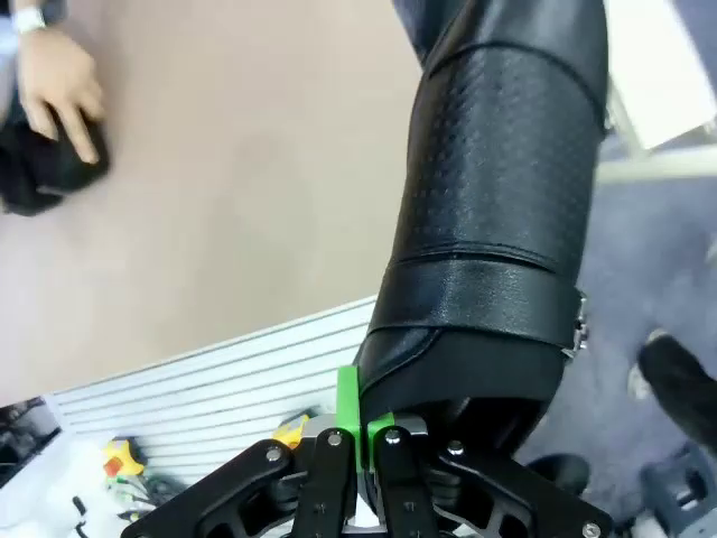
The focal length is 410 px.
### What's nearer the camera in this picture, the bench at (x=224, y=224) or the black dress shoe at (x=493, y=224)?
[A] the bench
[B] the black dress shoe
B

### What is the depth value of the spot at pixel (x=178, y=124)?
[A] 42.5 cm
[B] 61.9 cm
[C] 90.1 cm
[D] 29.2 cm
A

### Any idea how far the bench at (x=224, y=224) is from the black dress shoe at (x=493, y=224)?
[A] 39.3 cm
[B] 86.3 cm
A

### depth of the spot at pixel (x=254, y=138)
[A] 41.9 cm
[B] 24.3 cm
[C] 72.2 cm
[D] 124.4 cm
A

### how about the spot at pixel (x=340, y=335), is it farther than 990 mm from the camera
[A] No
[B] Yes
A

